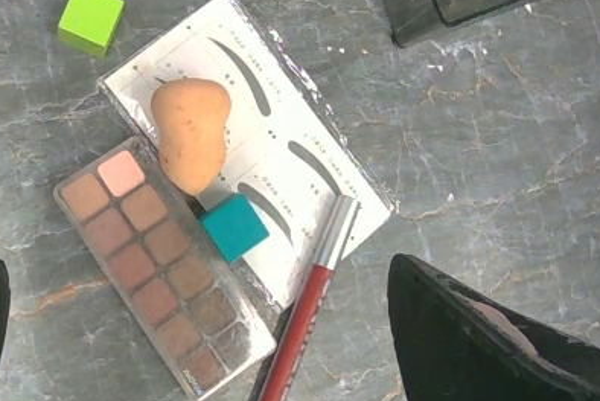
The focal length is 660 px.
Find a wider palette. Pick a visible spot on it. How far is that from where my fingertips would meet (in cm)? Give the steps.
Where the fingertips would meet: pixel (194, 271), depth ≈ 14.9 cm
Wider palette: pixel (119, 198), depth ≈ 32.9 cm
Forward = object depth - fingertip depth = 32.9 - 14.9 = 18.0 cm
Right of the fingertips ≈ -4.0 cm
Down from the fingertips ≈ -1.4 cm
Distance = √(forward² + right² + down²) = √(18.0² + (-4.0)² + (-1.4)²) = 18.5 cm
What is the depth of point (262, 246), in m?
0.346
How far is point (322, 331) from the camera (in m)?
0.351
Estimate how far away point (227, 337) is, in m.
0.336
